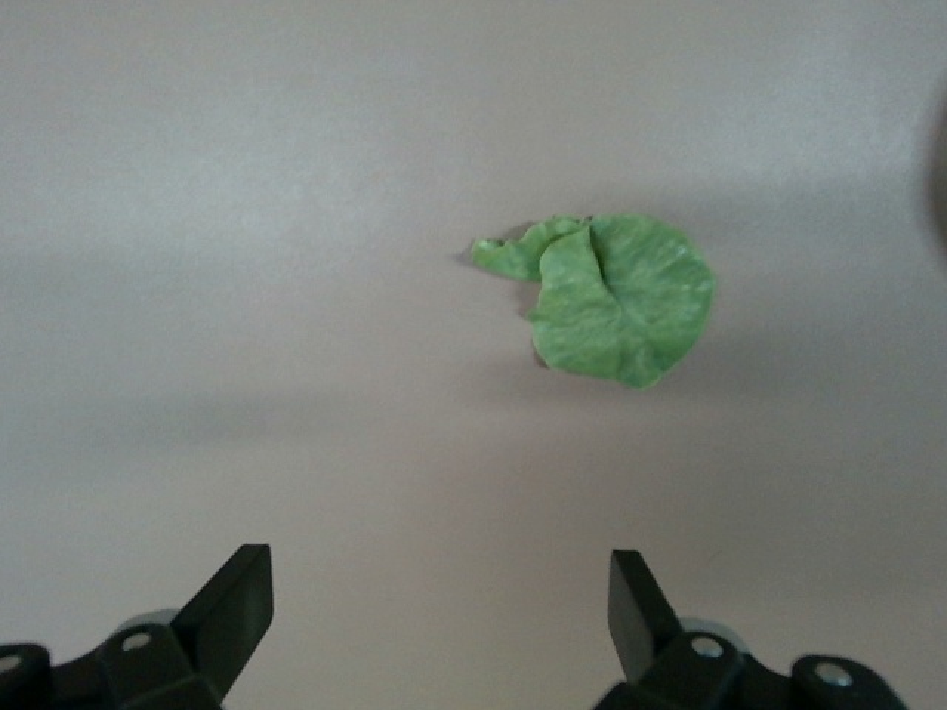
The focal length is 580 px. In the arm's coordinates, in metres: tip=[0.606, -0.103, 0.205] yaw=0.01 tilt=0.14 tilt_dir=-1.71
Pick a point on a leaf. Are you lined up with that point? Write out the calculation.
Leaf: at (626, 295)
Going straight down, the gripper lands at: (468, 384)
Error right in the picture ≈ 0.098 m
Error up in the picture ≈ 0.058 m
Picture right, in the arm's axes = (cos(yaw), sin(yaw)) = (cos(0.01), sin(0.01)) = (1.000, 0.010)
Picture up, in the arm's axes = (-sin(yaw), cos(yaw)) = (-0.010, 1.000)
Move = error right * picture right + error up * picture up = 0.098 * (1.000, 0.010) + 0.058 * (-0.010, 1.000) = (0.097, 0.059) m
New position = tip + move = (0.606, -0.103) + (0.097, 0.059) = (0.703, -0.044) m
Distance to move = sqrt(0.097^2 + 0.059^2) = 0.114 m
Lined up (within 0.02 m)? 0.114 >= 0.02, so no
